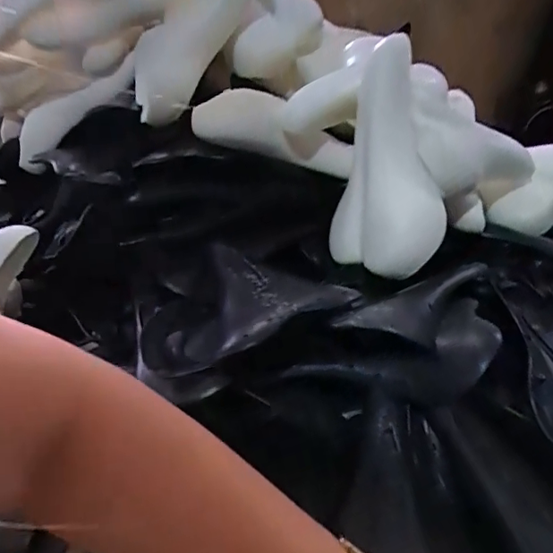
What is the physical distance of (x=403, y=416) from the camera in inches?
19.20

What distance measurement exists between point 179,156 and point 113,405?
0.45 meters

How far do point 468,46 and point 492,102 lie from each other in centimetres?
18.9

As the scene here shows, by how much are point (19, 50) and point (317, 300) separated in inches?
25.24

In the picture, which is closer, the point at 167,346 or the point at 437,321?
the point at 437,321

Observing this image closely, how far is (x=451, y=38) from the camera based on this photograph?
128.9cm

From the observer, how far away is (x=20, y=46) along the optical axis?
30.95 inches

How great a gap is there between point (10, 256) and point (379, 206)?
17.97 inches

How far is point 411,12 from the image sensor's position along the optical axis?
3.972ft

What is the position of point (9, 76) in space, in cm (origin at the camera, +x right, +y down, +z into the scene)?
(-41.7, -31.2, 83.3)

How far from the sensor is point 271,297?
1.629 ft

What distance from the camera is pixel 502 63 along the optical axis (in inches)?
53.31

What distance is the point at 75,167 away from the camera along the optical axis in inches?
25.91

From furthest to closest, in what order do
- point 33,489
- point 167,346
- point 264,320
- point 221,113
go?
1. point 221,113
2. point 167,346
3. point 264,320
4. point 33,489

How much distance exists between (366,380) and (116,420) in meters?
0.30

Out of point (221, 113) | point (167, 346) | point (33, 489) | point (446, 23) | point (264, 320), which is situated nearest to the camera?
point (33, 489)

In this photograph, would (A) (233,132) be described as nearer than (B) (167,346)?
No

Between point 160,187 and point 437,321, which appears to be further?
point 160,187

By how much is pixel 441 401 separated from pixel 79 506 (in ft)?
1.05

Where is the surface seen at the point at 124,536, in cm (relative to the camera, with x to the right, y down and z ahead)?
(-7.7, 13.2, 27.1)

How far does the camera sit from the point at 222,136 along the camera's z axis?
25.21 inches

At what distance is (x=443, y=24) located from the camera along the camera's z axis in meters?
1.26

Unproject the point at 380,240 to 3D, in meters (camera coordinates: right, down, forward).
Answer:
(0.112, -0.039, 0.572)
